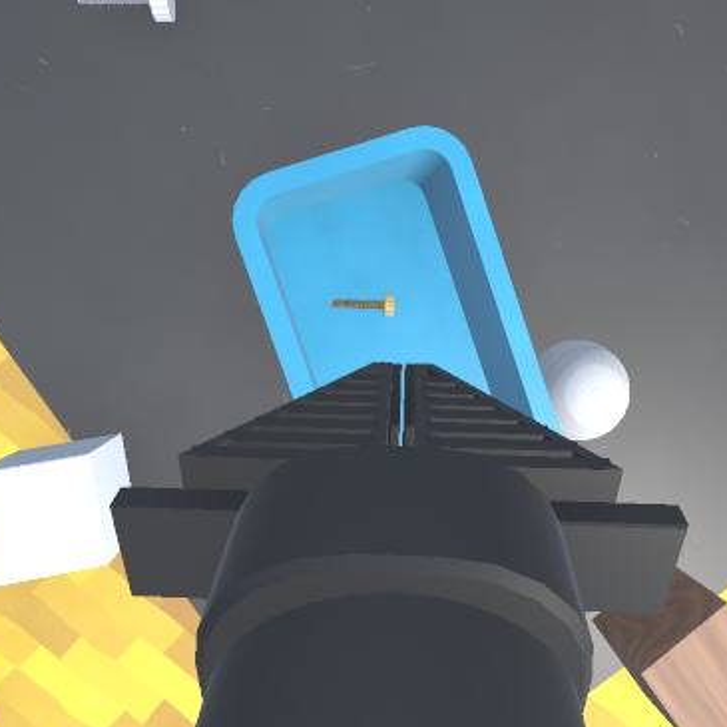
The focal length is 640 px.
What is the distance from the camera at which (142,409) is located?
0.842 ft

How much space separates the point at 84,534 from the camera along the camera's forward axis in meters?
0.221

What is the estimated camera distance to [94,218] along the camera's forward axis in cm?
24.9

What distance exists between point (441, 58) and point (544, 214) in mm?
77

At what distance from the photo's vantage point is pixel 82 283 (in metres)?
0.251

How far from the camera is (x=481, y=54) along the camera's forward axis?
0.838ft

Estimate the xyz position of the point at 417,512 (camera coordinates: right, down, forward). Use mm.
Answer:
(8, 20, 88)

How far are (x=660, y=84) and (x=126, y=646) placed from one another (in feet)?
1.047

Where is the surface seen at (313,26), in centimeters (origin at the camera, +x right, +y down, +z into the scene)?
(-1.9, -13.4, 25.0)

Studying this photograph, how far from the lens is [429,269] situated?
10.16 inches

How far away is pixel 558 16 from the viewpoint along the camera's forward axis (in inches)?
10.10

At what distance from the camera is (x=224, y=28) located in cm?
24.7
